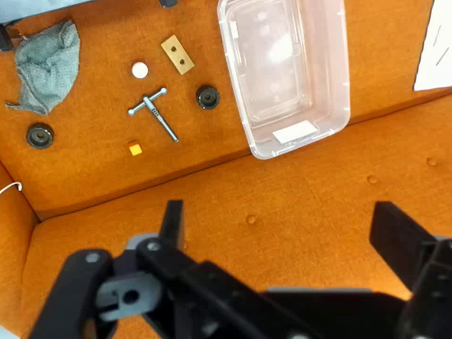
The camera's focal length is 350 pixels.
Give me the range from the camera to the grey cloth. Answer: Relative to the camera, the grey cloth sits at a depth of 74.6 cm.
What is the maximum extent of the grey cloth? Answer: The estimated length of the grey cloth is 19.9 cm.
